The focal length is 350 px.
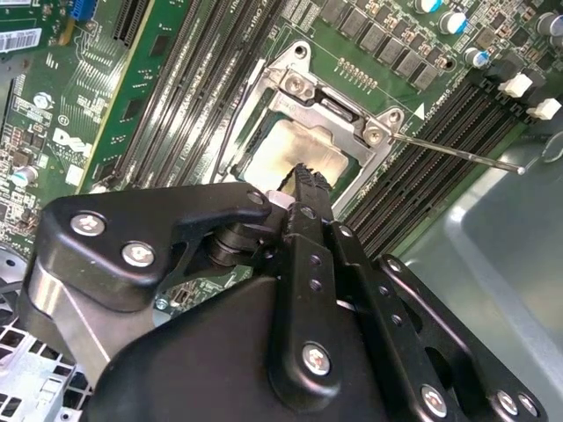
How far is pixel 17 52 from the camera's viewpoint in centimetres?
12.1

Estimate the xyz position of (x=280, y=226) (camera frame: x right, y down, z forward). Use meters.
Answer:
(0.000, 0.006, 0.118)

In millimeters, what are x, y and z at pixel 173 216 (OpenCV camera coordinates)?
(-26, 2, 86)

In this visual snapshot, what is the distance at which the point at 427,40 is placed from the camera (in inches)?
6.06

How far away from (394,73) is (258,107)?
0.215 feet

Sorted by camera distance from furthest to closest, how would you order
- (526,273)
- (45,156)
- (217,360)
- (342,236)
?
(45,156)
(526,273)
(342,236)
(217,360)

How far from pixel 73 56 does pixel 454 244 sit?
8.27 inches

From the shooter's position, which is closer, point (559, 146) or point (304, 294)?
point (304, 294)

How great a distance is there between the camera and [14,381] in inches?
8.63

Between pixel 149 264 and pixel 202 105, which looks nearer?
pixel 149 264

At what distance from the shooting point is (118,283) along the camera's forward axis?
64 millimetres

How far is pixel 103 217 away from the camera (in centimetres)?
7.3

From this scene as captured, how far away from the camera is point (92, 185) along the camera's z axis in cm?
16.0

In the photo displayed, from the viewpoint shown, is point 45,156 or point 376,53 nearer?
point 376,53

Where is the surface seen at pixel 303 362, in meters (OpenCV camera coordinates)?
(0.004, 0.027, 0.061)

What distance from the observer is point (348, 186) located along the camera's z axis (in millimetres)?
188

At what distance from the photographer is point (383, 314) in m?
0.083

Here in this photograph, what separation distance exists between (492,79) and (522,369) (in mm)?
119

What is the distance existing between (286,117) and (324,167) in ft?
0.105

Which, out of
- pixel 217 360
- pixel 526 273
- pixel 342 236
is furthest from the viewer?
pixel 526 273

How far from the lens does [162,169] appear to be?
182 mm

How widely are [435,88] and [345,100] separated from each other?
44mm
